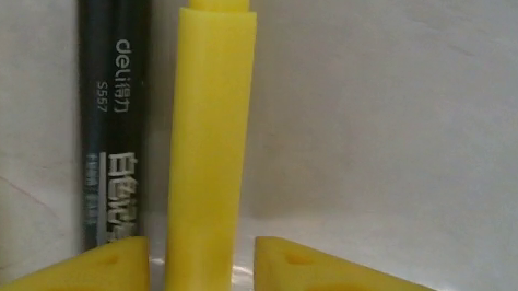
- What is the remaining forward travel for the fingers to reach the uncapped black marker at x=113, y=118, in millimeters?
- 7 millimeters
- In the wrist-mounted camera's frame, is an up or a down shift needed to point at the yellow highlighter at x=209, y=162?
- up
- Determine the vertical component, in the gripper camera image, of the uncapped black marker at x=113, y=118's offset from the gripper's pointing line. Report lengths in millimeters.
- up: 31 millimeters
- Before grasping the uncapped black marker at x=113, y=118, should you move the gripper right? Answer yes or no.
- no
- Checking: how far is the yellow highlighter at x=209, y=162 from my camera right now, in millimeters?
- 78 millimeters
